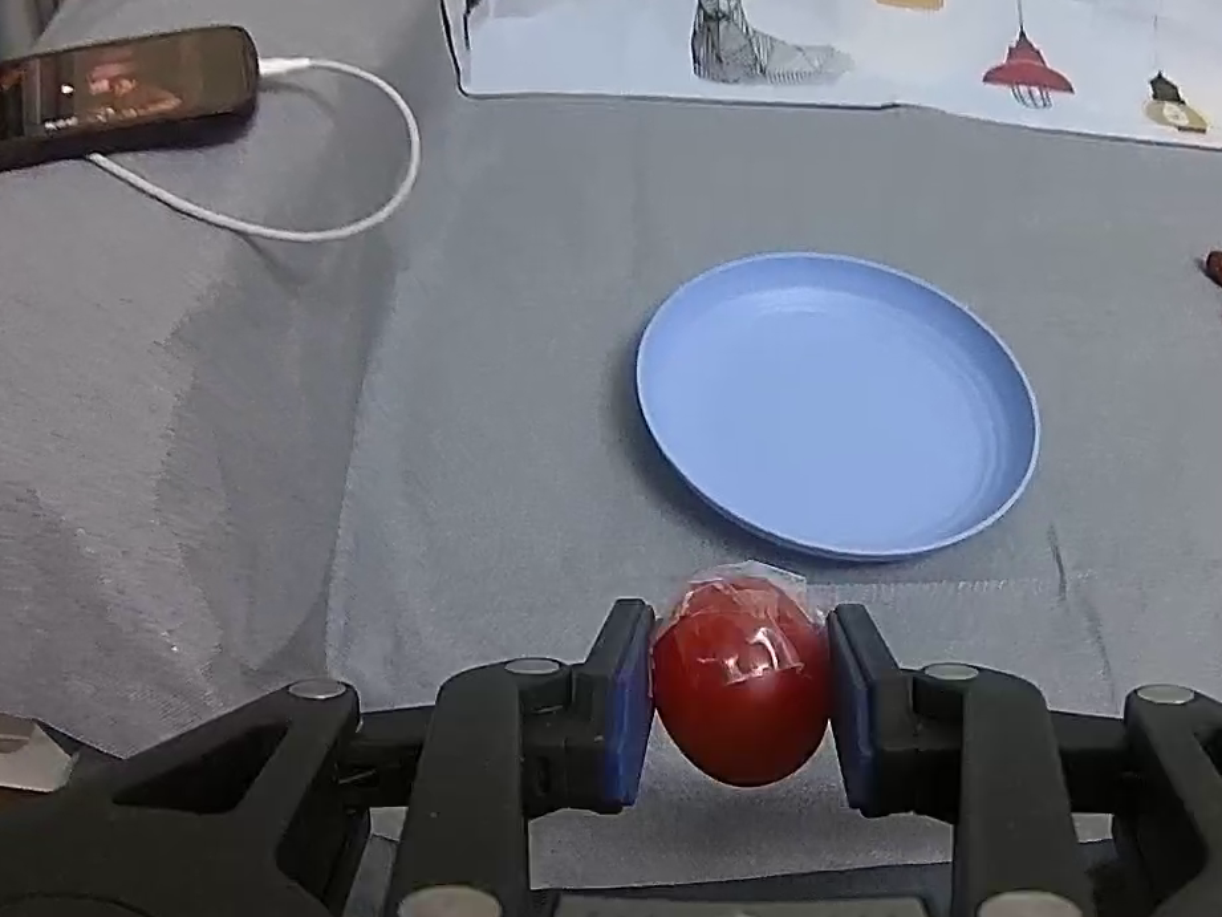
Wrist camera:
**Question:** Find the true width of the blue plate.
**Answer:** about 20.2cm

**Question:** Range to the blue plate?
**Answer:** about 50.1cm

